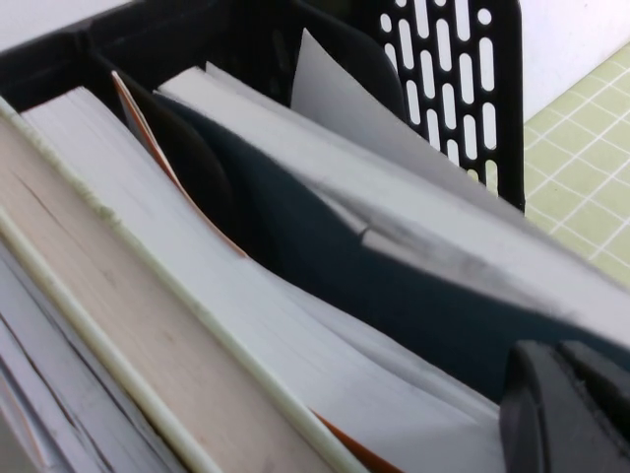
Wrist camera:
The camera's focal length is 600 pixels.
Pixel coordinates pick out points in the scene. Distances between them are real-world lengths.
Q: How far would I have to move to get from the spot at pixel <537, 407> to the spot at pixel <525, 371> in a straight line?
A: roughly 1.3 cm
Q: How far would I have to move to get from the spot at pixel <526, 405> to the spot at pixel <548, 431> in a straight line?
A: roughly 1.5 cm
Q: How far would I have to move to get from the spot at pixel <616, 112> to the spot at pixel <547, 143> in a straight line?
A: roughly 9.9 cm
